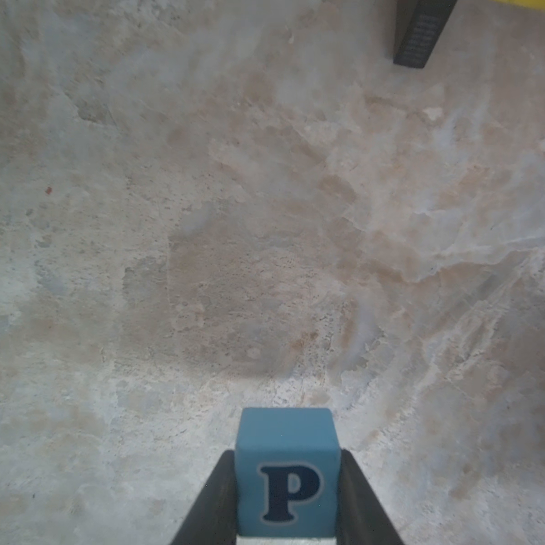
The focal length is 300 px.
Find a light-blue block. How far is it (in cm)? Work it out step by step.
Pixel: (288, 453)
Opposite edges: (235, 472), (338, 472)
Size in the image = 338 - 235 = 103 px
Actual size ≈ 2.8 cm
Distance = focal length · actual size / size in the image = 300 · 2.8 / 103 = 8.2 cm
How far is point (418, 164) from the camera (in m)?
0.124
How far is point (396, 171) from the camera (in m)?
0.124
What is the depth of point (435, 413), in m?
0.133
